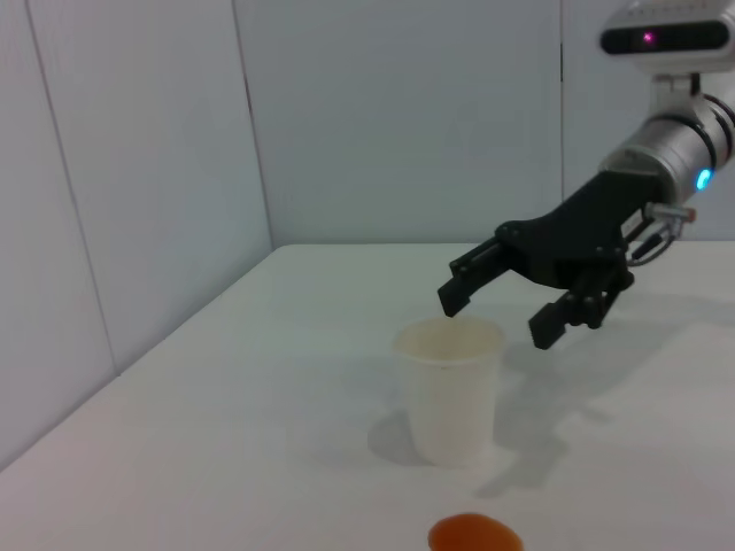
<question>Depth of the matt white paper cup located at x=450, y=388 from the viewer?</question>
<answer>42.4 centimeters</answer>
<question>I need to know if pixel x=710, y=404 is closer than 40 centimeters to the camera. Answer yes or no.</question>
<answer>no</answer>
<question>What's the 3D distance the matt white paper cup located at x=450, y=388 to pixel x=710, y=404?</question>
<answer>21.5 centimeters</answer>
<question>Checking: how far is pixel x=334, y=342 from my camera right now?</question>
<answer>65.4 centimeters</answer>
